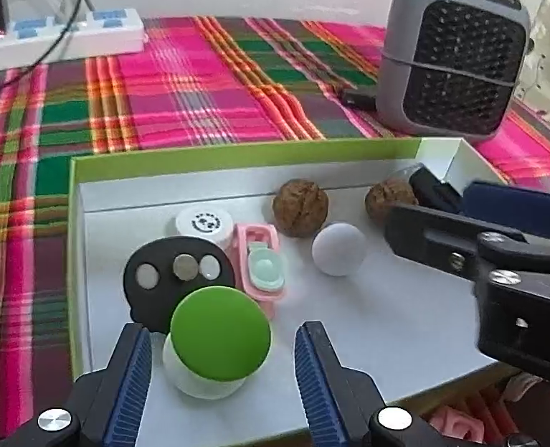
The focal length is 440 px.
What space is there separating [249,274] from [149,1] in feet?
1.512

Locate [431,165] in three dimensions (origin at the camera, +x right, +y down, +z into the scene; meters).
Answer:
(0.104, -0.038, 0.277)

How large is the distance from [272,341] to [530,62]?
802 millimetres

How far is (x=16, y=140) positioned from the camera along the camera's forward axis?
0.824 ft

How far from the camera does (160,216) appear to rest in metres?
0.219

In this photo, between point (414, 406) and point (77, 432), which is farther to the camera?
point (414, 406)

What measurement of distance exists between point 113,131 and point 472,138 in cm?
27.2

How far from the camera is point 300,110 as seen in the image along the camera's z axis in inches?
13.04

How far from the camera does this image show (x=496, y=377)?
0.533 feet

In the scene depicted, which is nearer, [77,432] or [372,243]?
[77,432]

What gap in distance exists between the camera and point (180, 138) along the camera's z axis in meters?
0.271

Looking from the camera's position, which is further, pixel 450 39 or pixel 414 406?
pixel 450 39

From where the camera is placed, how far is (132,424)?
0.284 feet

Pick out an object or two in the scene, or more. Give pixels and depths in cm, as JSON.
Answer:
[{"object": "white power strip", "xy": [21, 45], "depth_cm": 32.2}, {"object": "pink case", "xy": [262, 267], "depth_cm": 17.9}, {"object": "white round tin", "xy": [202, 224], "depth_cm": 19.5}, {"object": "black disc", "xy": [168, 273], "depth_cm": 16.7}, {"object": "green-rimmed white tray", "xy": [395, 323], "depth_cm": 19.6}, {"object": "white ball", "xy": [338, 247], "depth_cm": 20.0}]

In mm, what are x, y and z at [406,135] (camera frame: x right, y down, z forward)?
(104, -68, 331)

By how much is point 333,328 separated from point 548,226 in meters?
0.101

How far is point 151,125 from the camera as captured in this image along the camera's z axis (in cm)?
28.4

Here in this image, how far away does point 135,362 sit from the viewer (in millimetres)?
96
